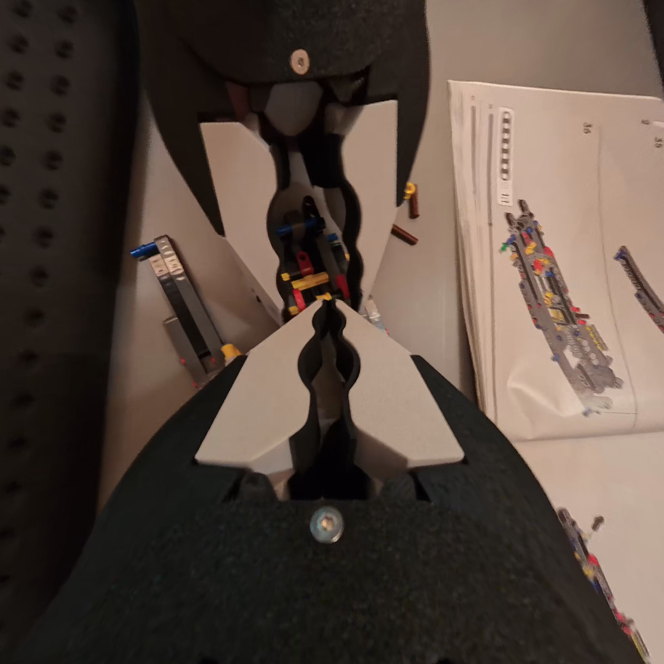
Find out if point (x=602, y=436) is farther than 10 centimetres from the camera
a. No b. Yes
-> b
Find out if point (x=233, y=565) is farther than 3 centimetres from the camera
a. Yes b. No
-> a
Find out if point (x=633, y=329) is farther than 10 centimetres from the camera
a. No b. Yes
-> b
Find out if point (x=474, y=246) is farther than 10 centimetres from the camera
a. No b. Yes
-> b
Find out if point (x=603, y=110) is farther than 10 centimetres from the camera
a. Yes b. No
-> a
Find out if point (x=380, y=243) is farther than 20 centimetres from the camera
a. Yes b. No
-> b
